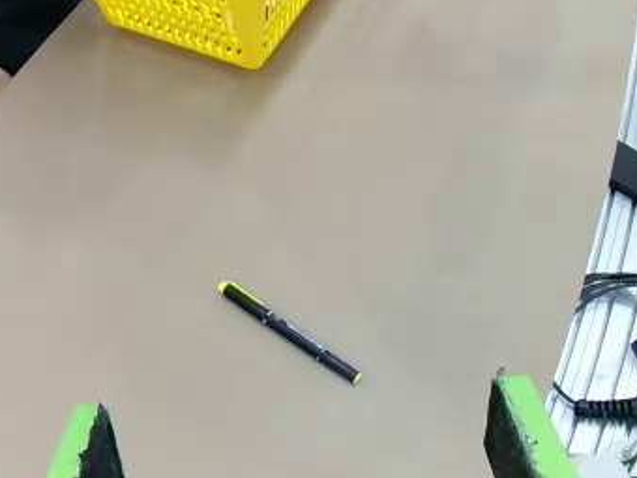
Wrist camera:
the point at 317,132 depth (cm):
61.8
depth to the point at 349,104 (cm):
63.3
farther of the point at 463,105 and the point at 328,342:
point at 463,105
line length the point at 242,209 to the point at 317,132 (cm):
10.4
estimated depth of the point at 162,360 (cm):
51.6
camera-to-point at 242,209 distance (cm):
58.0
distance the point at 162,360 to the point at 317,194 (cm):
19.4
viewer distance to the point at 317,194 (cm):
58.6
